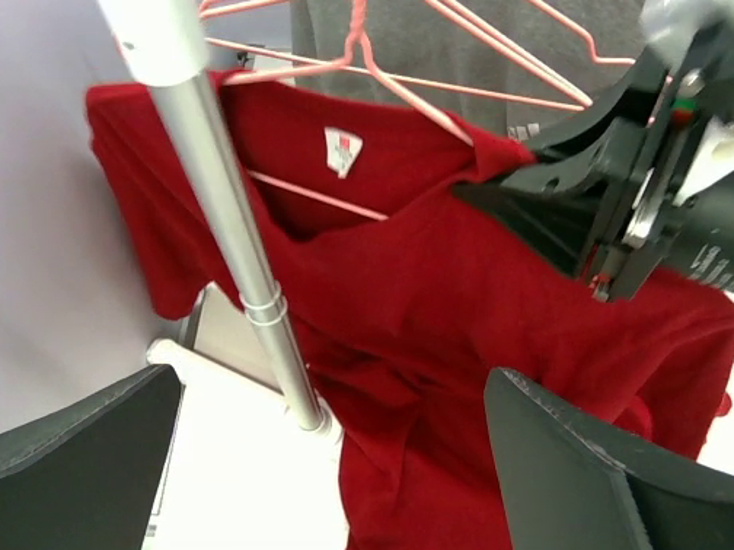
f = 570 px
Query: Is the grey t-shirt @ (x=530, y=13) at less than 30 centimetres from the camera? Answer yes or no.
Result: No.
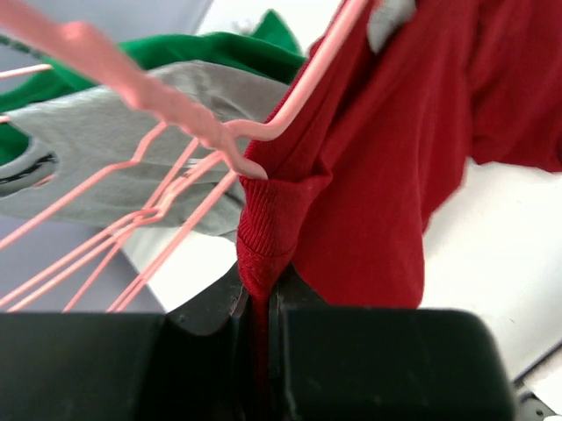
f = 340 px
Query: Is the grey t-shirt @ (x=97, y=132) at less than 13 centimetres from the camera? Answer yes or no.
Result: No.
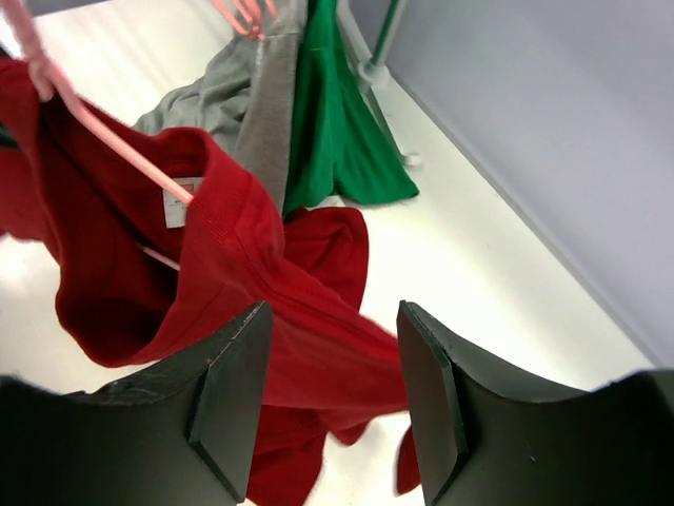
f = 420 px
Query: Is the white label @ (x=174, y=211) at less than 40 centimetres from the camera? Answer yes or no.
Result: Yes.
